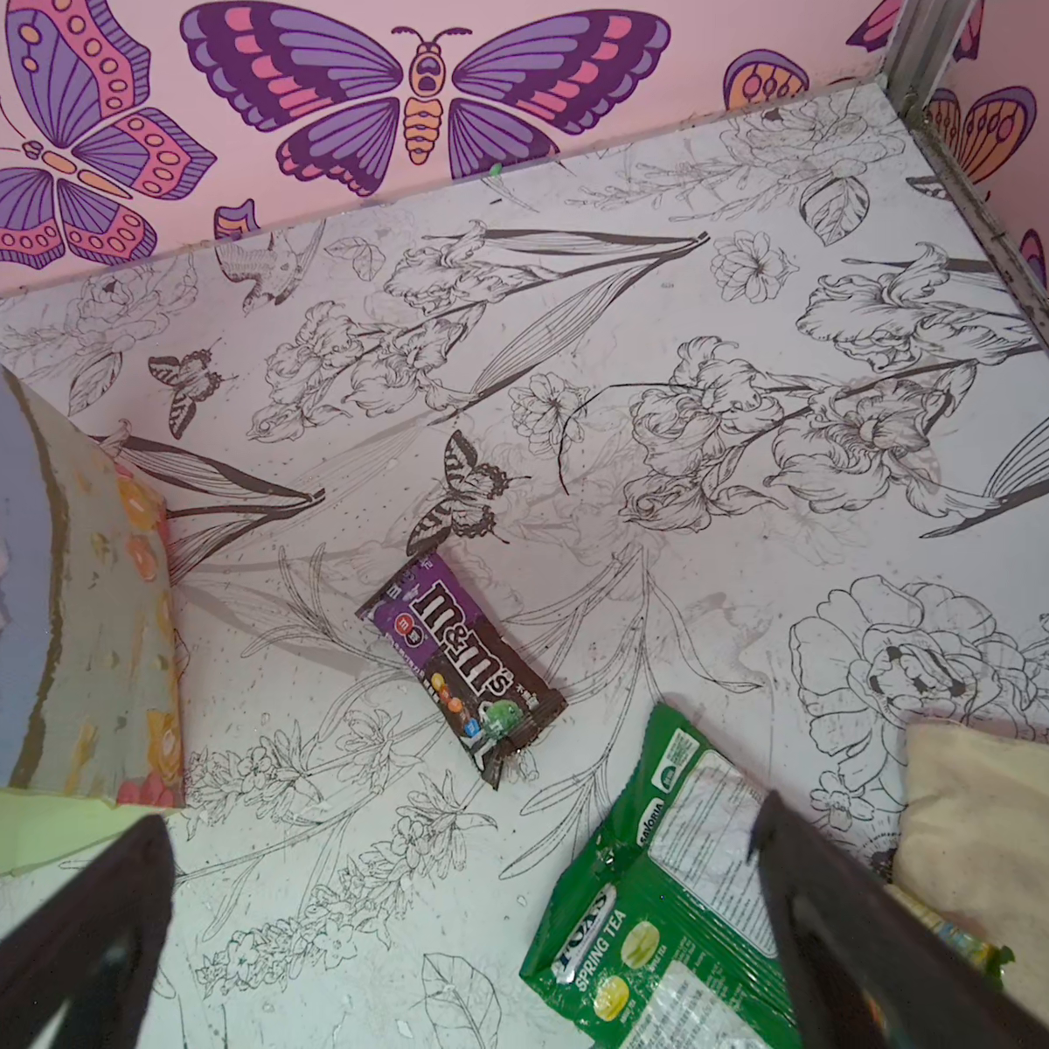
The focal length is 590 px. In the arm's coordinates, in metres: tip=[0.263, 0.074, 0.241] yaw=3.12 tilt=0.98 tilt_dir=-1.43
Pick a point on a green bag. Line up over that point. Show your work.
Green bag: at (649, 959)
Going straight down, the gripper lands at: (572, 860)
Gap right in the image ≈ 0.032 m
Gap up in the image ≈ -0.033 m
Image right, in the arm's axes = (cos(yaw), sin(yaw)) = (cos(3.12), sin(3.12)) = (-1.000, 0.022)
Image up, in the arm's axes = (-sin(yaw), cos(yaw)) = (-0.022, -1.000)
Move = gap right × image right + gap up × image up = 0.032 × (-1.000, 0.022) + (-0.033) × (-0.022, -1.000) = (-0.031, 0.034) m
Goal = tip + move = (0.263, 0.074) + (-0.031, 0.034) = (0.232, 0.108) m
Length of the move = √((-0.031)² + 0.034²) = 0.046 m
Lined up before moving (within 0.02 m)? 0.046 ≥ 0.02, so no
